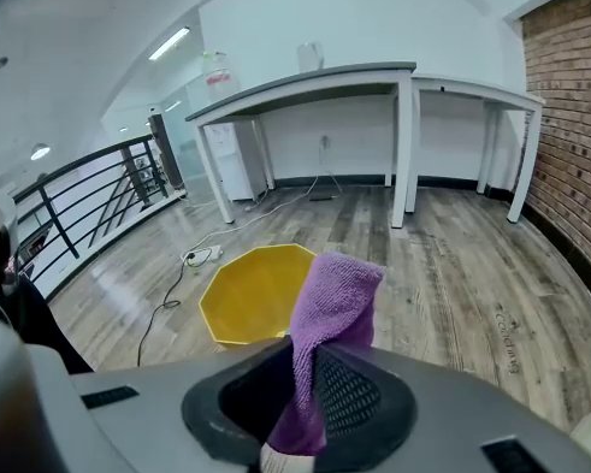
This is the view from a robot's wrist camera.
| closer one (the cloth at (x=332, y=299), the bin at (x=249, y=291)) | cloth |
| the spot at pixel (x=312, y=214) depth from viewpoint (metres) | 1.16 |
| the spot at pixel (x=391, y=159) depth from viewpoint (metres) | 1.32 |
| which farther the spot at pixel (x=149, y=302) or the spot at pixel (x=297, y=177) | spot at pixel (x=297, y=177) |
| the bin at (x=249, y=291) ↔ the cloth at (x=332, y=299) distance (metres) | 0.33 |
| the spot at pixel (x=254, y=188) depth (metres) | 1.64 |
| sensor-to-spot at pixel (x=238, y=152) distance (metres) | 1.42 |
